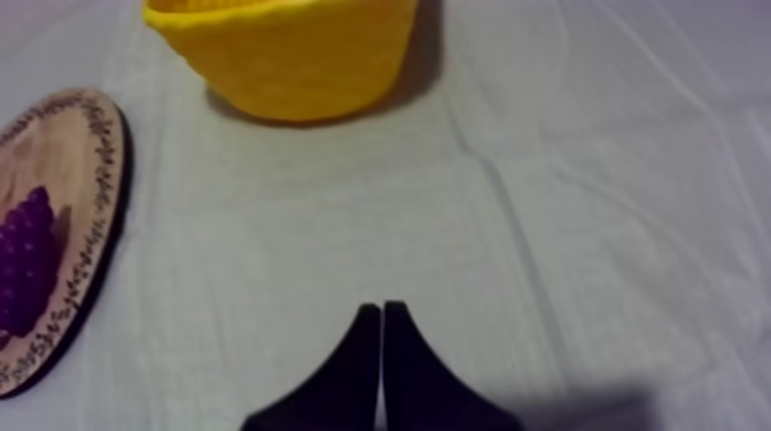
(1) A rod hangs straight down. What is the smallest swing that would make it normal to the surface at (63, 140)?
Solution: Approximately 10 deg.
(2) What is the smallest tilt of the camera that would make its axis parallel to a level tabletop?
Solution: Approximately 62 deg.
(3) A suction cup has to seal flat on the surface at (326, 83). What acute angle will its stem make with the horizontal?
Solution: Approximately 6 deg.
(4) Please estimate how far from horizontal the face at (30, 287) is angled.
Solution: Approximately 77 deg.
